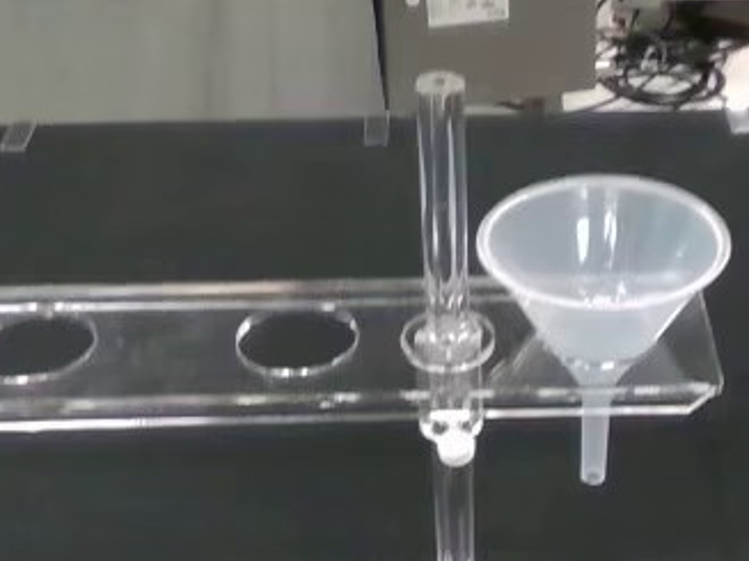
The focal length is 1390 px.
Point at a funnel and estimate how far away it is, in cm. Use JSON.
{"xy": [603, 275], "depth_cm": 53.3}
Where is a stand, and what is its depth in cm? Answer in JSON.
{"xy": [443, 236], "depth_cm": 49.0}
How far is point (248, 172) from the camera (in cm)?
98.8
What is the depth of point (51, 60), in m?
1.928
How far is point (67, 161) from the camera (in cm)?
99.8
